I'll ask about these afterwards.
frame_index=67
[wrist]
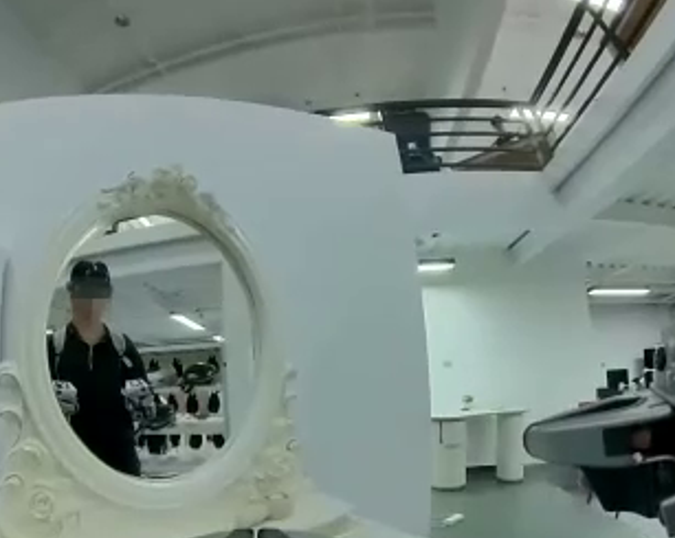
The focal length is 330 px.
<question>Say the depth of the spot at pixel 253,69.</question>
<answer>15.7 ft</answer>
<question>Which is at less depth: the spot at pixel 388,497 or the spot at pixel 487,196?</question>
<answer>The spot at pixel 388,497</answer>
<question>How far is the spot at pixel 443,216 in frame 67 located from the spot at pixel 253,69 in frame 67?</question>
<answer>11.7 ft</answer>
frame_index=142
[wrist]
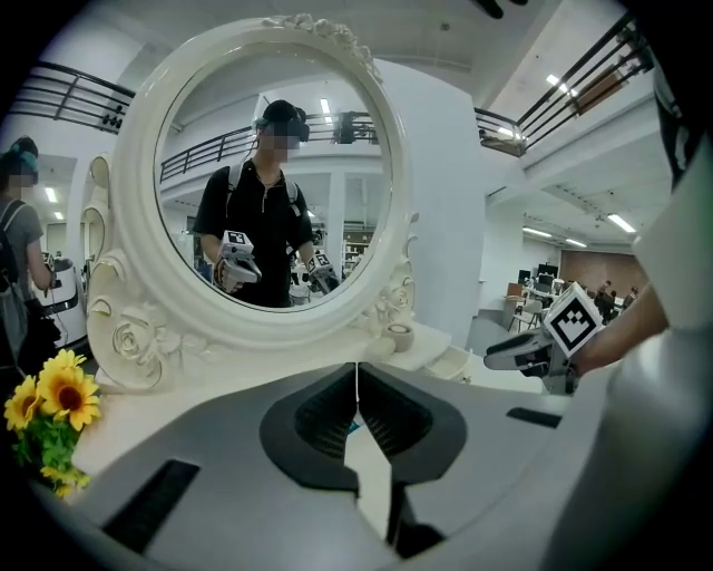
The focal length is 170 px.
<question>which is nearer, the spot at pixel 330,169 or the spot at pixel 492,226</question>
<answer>The spot at pixel 330,169</answer>
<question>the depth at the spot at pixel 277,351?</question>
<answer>0.8 ft</answer>
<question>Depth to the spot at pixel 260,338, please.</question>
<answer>0.7 ft</answer>
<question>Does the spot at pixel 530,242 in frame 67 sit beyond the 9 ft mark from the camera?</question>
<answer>Yep</answer>
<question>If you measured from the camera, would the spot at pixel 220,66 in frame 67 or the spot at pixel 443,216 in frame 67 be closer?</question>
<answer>The spot at pixel 443,216 in frame 67</answer>
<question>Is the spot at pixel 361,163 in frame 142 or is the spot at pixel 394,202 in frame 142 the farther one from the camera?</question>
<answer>The spot at pixel 361,163 in frame 142</answer>
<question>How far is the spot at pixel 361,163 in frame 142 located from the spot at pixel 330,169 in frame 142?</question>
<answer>1.7 ft</answer>
